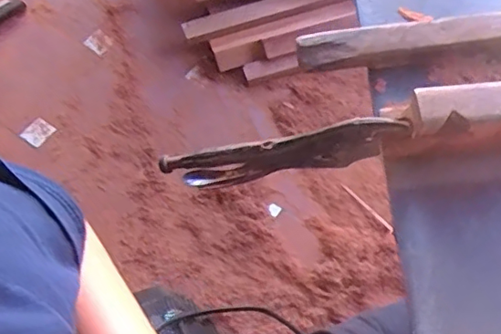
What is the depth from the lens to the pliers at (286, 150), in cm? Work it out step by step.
Edges: (162, 172), (409, 123)
Real span across the line of sight: about 22.5 cm
Apparent span = sqrt((409 - 162)^2 + (172 - 123)^2) = 252 px
Focal length: about 550 px
Depth = focal length * real span / apparent span = 550 * 22.5 / 252 = 49.1 cm
